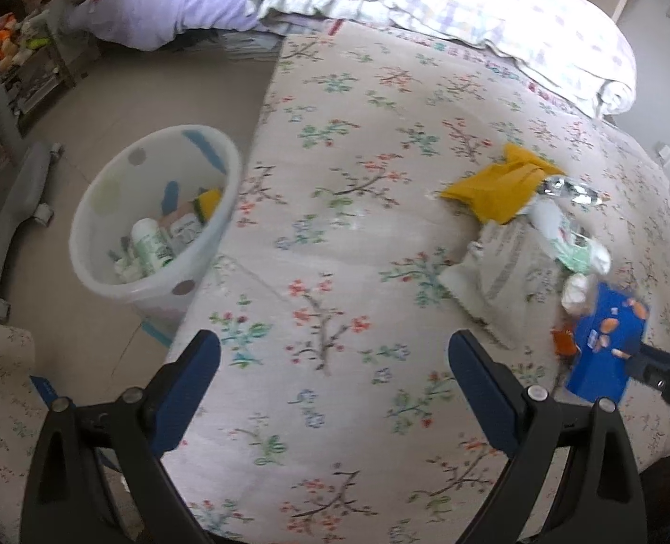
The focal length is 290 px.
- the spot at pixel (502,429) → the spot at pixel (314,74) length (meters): 0.328
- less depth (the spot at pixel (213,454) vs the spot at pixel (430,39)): spot at pixel (213,454)
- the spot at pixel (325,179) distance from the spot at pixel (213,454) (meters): 0.202
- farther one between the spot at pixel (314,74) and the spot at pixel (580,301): spot at pixel (314,74)
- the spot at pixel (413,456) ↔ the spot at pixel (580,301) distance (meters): 0.173
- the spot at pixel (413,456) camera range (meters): 0.145
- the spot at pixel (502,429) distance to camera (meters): 0.065
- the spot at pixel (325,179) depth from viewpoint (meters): 0.208
